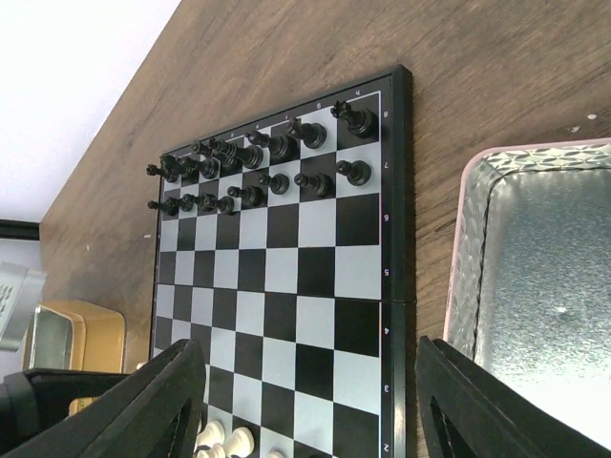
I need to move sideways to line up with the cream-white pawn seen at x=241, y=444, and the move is 4.8 cm left.
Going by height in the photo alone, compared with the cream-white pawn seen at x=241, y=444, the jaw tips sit higher.
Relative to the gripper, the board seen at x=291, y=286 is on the left.
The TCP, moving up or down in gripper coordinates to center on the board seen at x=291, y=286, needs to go 7.5 cm down.
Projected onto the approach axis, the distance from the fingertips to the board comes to 14.7 cm.
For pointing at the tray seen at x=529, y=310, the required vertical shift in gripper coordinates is down.
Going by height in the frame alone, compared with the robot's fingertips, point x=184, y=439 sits lower.
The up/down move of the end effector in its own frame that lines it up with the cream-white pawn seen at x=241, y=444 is 18.0 cm down.
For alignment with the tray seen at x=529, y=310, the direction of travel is right.
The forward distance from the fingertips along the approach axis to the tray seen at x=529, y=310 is 7.4 cm.
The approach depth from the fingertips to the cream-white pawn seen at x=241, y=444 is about 10.2 cm.
